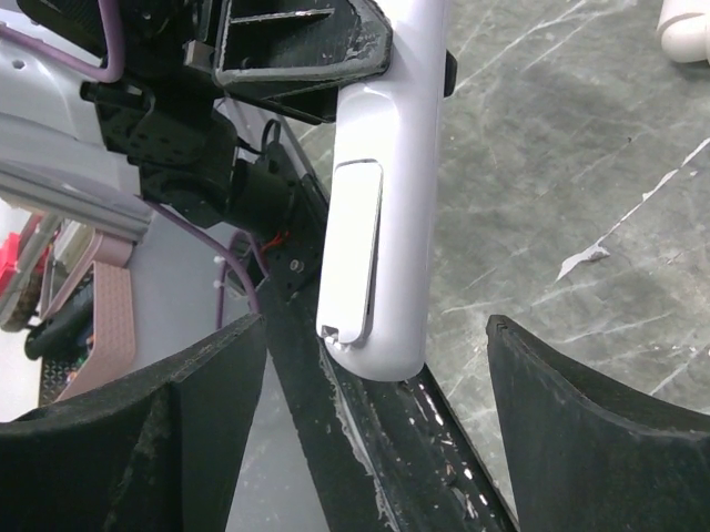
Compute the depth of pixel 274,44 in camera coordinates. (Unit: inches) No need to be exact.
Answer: Roughly 8 inches.
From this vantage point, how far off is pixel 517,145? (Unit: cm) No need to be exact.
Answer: Roughly 33 centimeters.
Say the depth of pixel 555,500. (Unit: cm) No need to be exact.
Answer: Roughly 8 centimeters.
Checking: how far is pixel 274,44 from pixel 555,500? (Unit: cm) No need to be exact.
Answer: Roughly 18 centimeters.
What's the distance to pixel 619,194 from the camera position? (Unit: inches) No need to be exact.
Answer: Roughly 10 inches.
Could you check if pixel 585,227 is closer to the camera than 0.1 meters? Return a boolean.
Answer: False
